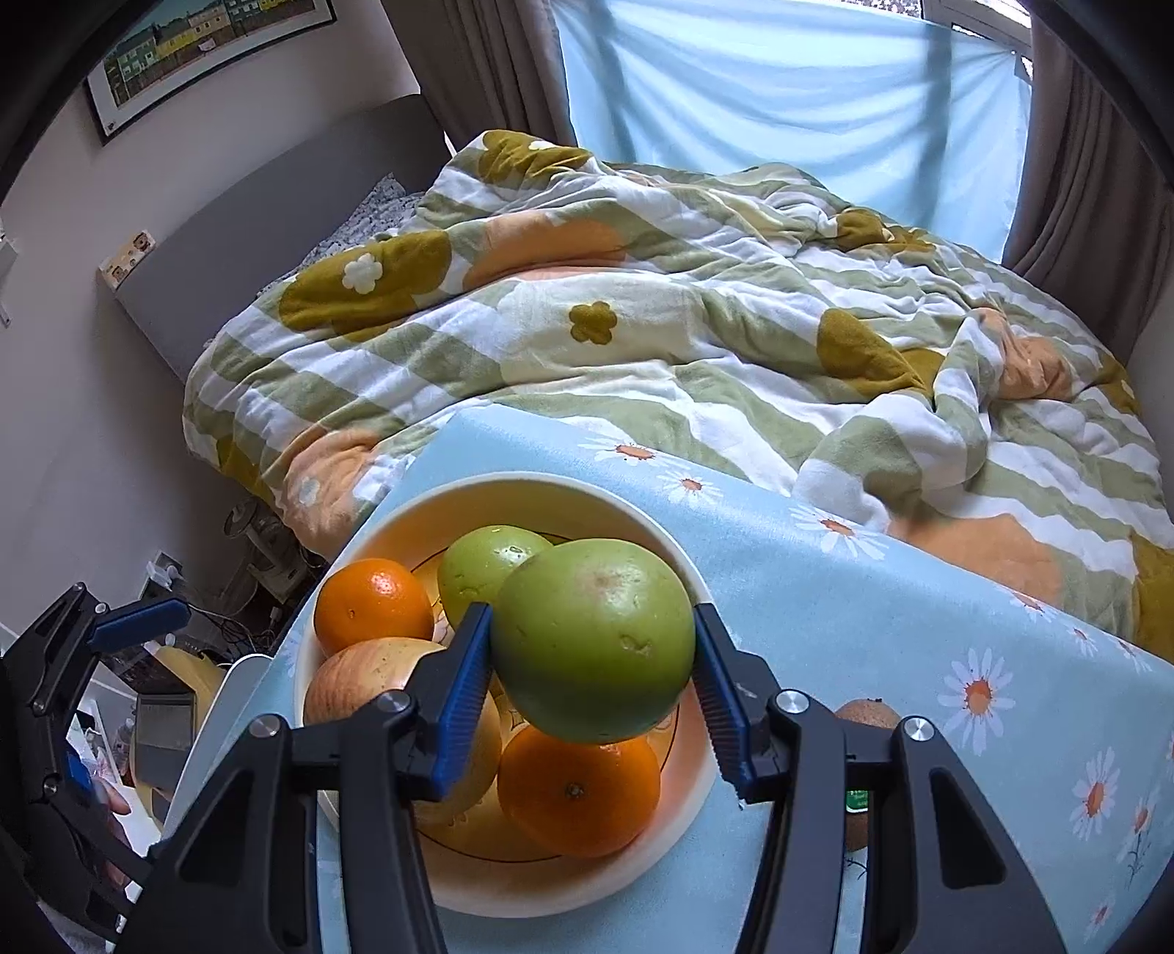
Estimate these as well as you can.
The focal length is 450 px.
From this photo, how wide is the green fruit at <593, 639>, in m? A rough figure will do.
0.05 metres
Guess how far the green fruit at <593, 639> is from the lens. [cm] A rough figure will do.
9 centimetres
